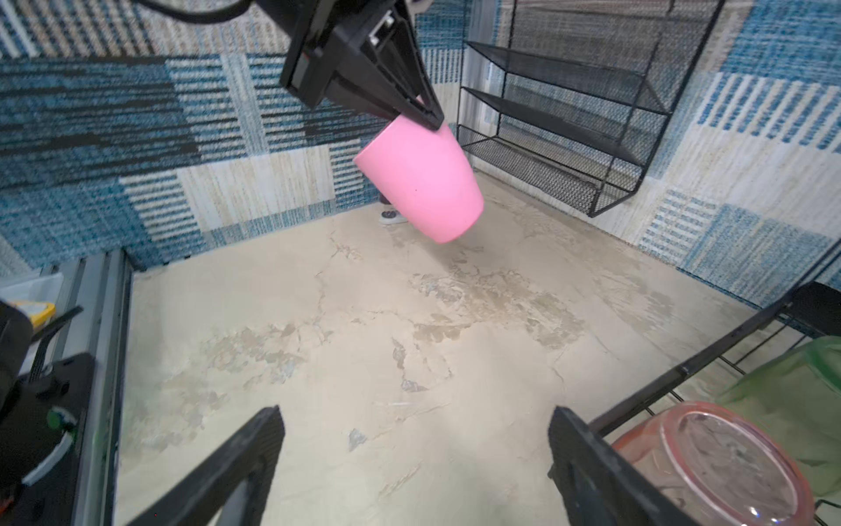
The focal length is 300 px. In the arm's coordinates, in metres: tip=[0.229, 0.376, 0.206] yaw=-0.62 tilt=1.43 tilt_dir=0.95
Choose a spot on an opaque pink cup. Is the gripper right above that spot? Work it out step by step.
Opaque pink cup: at (413, 161)
Spot straight below the gripper: below the image
Offset right in the image ≈ -0.005 m
Offset up in the image ≈ 0.164 m
Image right, in the arm's axes = (cos(yaw), sin(yaw)) = (cos(-0.62), sin(-0.62)) = (0.814, -0.581)
Image up, in the arm's axes = (-sin(yaw), cos(yaw)) = (0.581, 0.814)
Move = offset right × image right + offset up × image up = -0.005 × (0.814, -0.581) + 0.164 × (0.581, 0.814) = (0.091, 0.136) m
New position = tip + move = (0.229, 0.376) + (0.091, 0.136) = (0.320, 0.512) m
Distance to move = √(0.091² + 0.136²) = 0.164 m
Lined up (within 0.02 m)? 0.164 ≥ 0.02, so no
